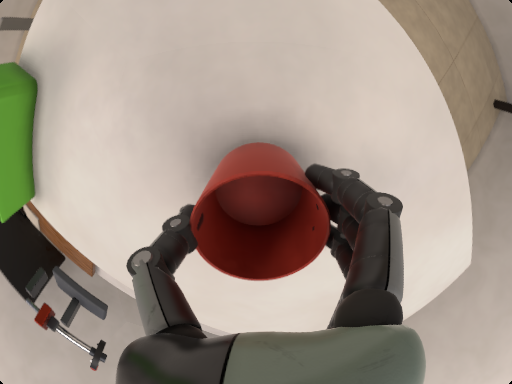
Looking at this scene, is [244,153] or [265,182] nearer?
[244,153]

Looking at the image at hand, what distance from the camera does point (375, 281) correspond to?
38mm

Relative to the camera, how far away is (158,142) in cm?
17.9

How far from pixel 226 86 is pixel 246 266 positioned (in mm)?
158

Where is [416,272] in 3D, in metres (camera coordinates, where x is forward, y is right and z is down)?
(0.296, 0.360, 0.181)

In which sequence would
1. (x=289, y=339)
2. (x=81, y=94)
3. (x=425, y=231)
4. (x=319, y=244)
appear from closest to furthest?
(x=289, y=339) < (x=319, y=244) < (x=81, y=94) < (x=425, y=231)

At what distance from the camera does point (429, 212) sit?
220 mm

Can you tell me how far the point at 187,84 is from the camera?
0.153 meters

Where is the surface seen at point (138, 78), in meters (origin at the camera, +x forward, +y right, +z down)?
(0.146, -0.120, -0.116)

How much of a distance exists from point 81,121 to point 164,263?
0.752 feet

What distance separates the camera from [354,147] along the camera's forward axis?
180 mm

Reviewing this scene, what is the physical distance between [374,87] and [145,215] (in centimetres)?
30.9

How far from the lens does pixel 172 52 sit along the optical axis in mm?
137

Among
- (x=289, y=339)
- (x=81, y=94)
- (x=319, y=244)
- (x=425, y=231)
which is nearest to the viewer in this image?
(x=289, y=339)

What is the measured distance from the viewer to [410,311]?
416 millimetres

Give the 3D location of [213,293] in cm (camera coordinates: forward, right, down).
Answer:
(30.0, -7.5, 17.9)

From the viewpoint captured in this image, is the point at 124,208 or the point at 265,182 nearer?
the point at 265,182

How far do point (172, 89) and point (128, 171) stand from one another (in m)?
0.111

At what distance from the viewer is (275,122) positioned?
17.1cm

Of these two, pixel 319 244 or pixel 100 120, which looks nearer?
pixel 319 244

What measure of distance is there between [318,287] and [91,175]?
15.60 inches

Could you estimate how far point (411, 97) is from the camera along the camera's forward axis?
0.484 feet

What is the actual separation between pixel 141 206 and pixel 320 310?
0.384 metres
